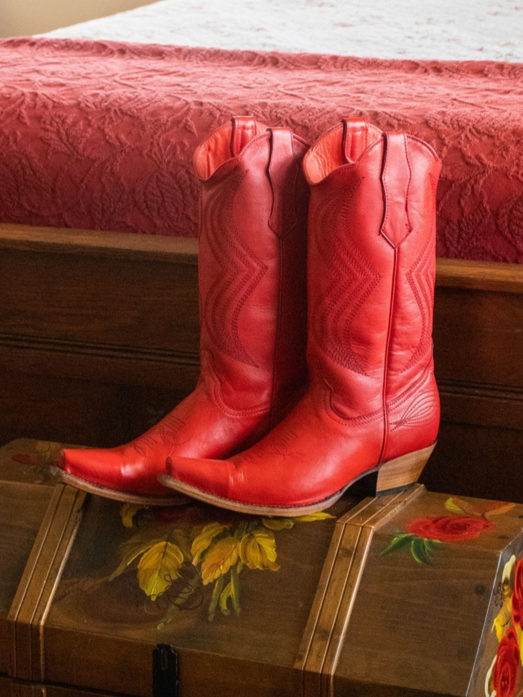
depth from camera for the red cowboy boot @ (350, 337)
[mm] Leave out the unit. 1328
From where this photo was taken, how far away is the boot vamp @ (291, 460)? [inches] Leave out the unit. 51.5
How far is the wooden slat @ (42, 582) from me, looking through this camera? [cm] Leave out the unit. 131.8
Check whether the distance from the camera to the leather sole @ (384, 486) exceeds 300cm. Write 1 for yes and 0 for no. 0
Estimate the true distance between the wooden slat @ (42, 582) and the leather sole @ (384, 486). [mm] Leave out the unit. 347
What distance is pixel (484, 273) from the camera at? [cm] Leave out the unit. 144.0
